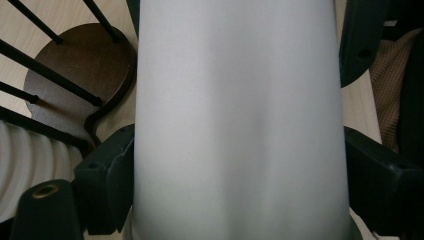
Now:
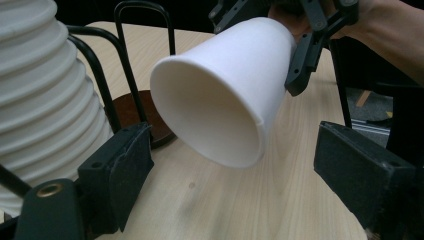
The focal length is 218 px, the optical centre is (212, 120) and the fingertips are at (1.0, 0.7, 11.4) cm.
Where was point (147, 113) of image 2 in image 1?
[83, 64]
